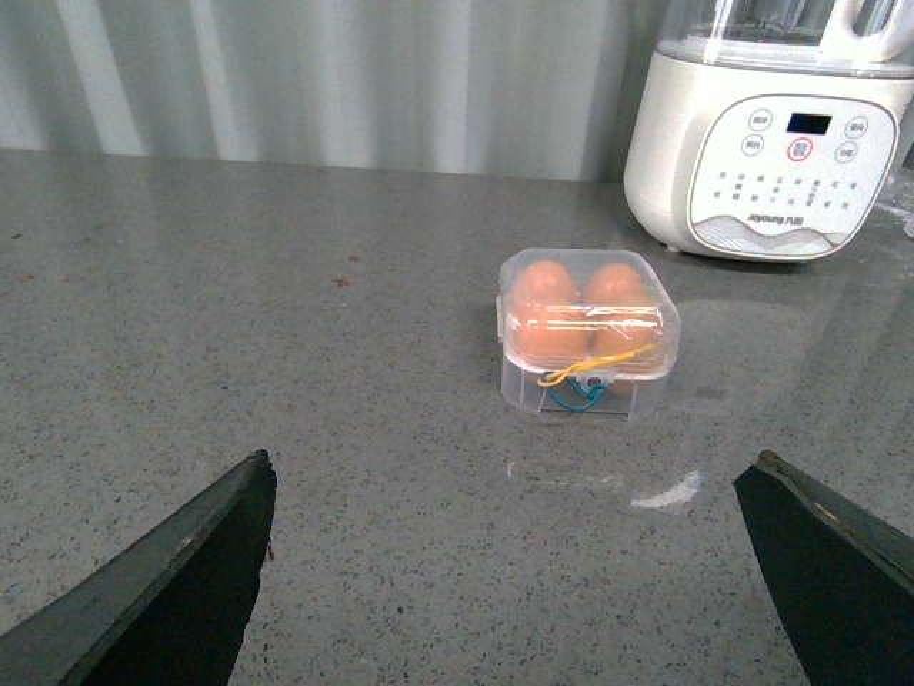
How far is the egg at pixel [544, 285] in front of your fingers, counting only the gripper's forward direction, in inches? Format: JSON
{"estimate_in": 9.6}

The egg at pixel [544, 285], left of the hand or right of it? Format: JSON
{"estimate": "right"}

